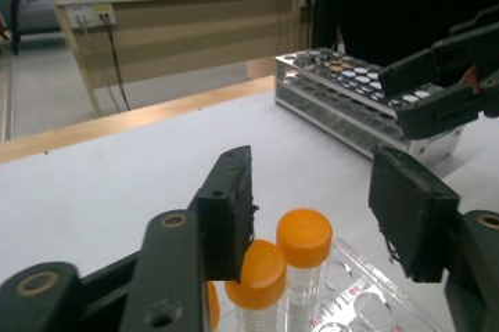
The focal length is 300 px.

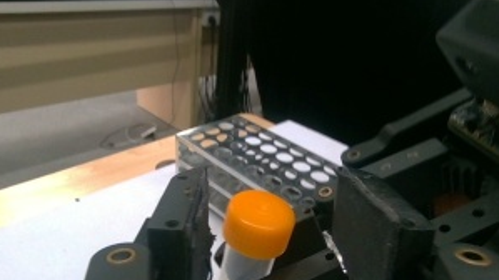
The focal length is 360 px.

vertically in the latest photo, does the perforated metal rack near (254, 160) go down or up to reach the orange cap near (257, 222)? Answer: Down
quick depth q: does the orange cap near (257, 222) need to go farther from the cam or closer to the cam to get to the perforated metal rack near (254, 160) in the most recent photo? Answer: Farther
